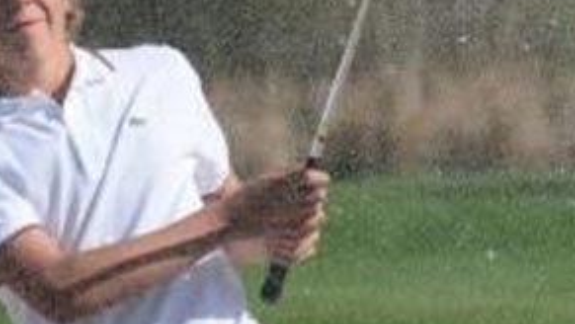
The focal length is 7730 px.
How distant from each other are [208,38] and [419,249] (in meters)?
0.72

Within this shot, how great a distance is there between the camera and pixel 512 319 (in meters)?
15.8

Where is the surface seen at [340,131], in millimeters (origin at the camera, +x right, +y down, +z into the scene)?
(107, -62, 15541)

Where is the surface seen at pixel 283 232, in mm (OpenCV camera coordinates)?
(-4, 78, 8626)

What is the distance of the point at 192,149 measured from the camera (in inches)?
353

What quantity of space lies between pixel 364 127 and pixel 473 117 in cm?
22

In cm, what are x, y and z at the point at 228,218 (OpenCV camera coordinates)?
(-7, 6, 859)

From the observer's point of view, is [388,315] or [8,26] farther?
[388,315]

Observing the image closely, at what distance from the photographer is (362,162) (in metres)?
15.6

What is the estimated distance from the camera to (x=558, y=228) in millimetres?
15758

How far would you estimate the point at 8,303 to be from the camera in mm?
8998

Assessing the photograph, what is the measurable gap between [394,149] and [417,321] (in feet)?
1.15

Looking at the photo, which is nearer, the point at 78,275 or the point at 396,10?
the point at 78,275

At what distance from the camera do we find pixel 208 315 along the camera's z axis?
8774mm

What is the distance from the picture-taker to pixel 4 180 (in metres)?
8.76

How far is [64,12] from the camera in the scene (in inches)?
353

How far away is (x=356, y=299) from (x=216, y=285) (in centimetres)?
665

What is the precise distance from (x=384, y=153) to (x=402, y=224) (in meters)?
0.15

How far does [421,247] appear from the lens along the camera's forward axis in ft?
51.7

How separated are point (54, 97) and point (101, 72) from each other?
0.12 m
